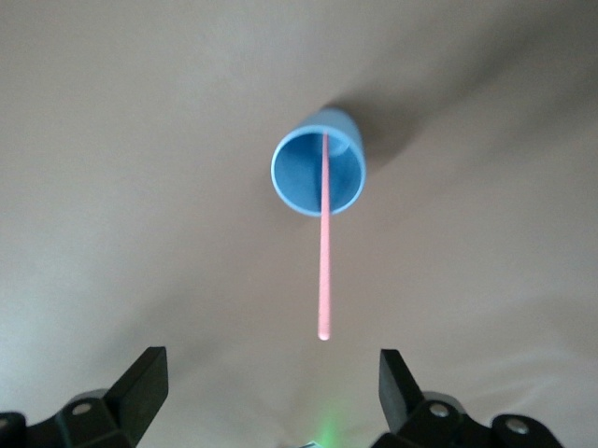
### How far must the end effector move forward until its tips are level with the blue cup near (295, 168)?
19.4cm

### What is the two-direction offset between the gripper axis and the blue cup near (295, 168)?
0.7cm right, 9.2cm up

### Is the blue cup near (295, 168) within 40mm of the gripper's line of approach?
Nope

